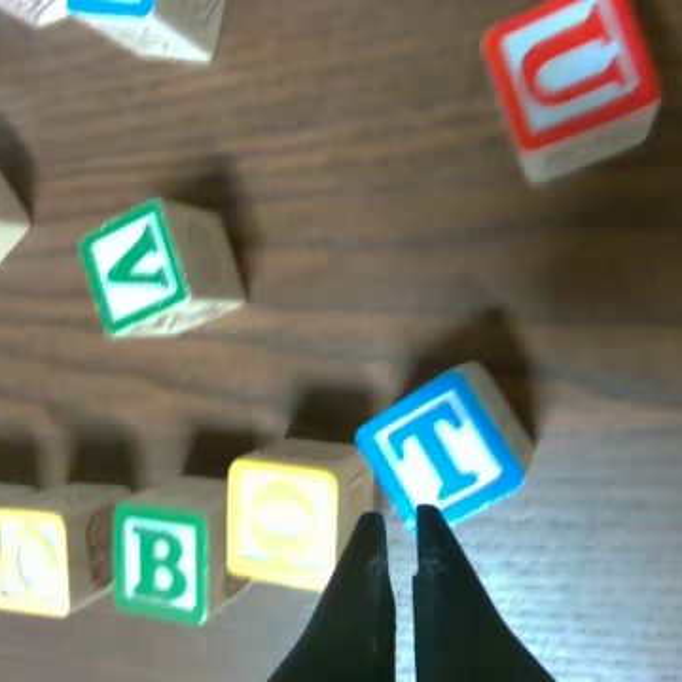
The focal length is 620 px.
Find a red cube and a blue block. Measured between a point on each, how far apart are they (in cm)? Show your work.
Red cube: at (563, 53), depth ~ 13.0 cm
Blue block: at (446, 461), depth ~ 13.9 cm
Difference in the image plane ~ 9.2 cm
Depth difference = 13.9 - 13.0 = 0.9 cm
Straight-line distance = sqrt(difference in the image plane**2 + depth difference**2) = sqrt(9.2**2 + 0.9**2) = 9.2 cm
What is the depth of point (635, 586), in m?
0.156
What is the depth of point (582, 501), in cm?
15.9
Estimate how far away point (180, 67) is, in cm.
19.4
